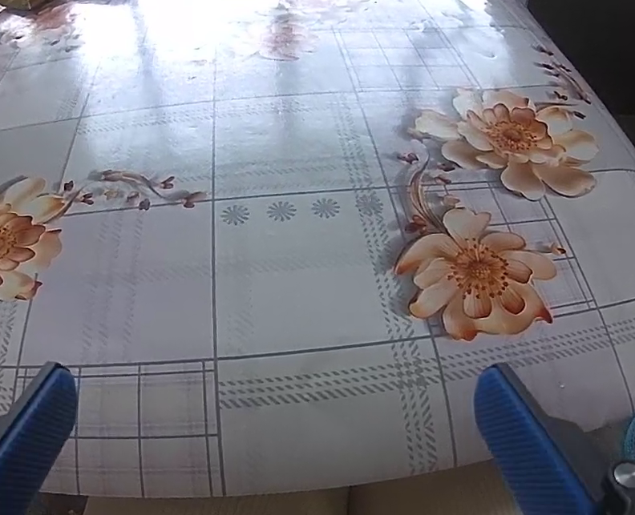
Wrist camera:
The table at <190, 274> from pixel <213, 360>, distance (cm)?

~5.0 cm

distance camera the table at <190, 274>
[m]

~0.245 m

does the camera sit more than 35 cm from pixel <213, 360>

no

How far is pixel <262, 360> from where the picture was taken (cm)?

~21.9 cm

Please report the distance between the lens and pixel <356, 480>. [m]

~0.195 m

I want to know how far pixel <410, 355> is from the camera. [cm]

~22.3 cm

